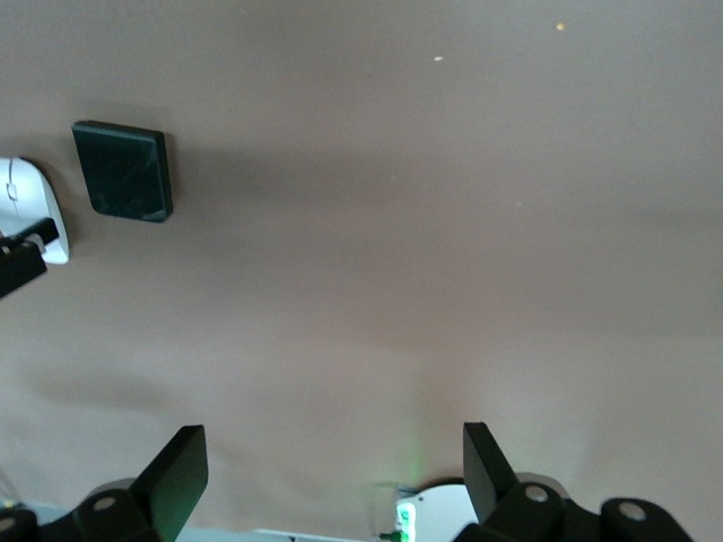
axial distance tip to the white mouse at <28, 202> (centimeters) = 25.7
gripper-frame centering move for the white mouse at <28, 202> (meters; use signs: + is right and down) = (-0.301, -0.097)
